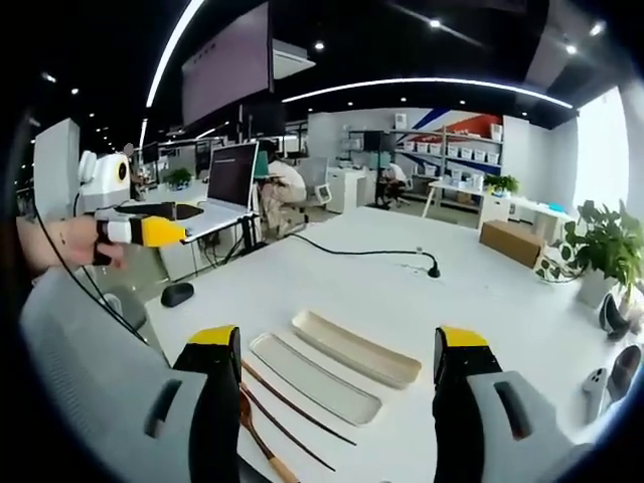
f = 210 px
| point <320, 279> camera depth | 54.8 centimetres |
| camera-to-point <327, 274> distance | 56.8 centimetres |
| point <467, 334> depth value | 8.7 centimetres |
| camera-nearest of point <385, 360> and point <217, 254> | Point <385, 360> |
